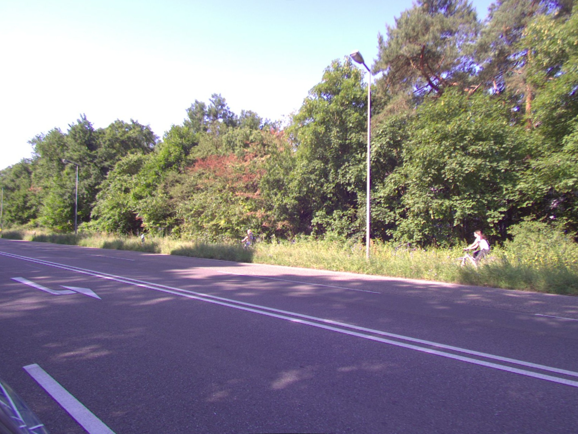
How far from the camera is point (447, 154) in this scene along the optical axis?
15835mm

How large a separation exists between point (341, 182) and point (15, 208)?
7445 cm

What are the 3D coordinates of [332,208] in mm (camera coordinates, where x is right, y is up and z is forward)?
(2686, 517, 22231)

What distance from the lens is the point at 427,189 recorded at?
16.4 metres

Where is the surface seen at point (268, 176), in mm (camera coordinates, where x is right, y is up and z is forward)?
(-1328, 2501, 23133)

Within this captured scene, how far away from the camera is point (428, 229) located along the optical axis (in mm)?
17093

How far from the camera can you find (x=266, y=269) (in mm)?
13217

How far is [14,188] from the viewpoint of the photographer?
76869 mm

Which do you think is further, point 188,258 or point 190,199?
point 190,199

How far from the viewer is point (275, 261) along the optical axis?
15022mm

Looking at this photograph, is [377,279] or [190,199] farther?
[190,199]

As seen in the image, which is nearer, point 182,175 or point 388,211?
point 388,211

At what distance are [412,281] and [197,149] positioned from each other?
2658 cm

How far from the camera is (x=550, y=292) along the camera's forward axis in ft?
28.4

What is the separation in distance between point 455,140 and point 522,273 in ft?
25.9

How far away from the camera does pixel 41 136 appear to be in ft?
187

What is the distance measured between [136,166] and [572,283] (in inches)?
1645

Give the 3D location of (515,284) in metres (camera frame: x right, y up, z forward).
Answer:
(5.85, -1.70, 9.25)

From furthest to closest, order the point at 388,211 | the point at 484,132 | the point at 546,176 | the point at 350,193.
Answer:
the point at 350,193, the point at 388,211, the point at 484,132, the point at 546,176

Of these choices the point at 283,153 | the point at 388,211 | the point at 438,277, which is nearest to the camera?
the point at 438,277

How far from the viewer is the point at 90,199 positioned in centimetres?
4695

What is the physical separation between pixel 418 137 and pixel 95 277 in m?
14.8

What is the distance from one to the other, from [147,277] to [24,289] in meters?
2.84
